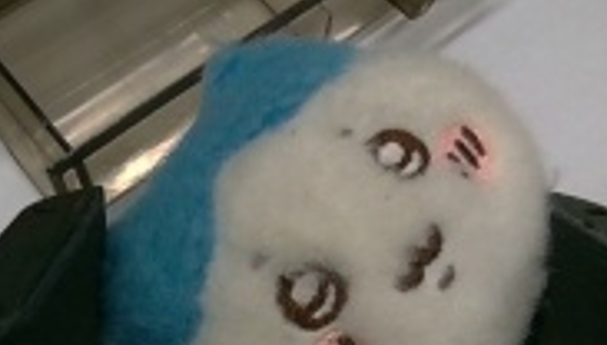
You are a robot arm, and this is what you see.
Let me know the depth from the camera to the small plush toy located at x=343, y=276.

Looks like 7.8 centimeters.

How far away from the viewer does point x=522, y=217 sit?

Its depth is about 8.6 centimeters.

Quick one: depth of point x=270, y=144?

Around 8.2 centimeters.

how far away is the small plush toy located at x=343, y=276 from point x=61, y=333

Around 3.2 centimeters.

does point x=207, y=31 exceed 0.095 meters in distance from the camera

Yes.

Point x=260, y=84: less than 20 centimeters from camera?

Yes.

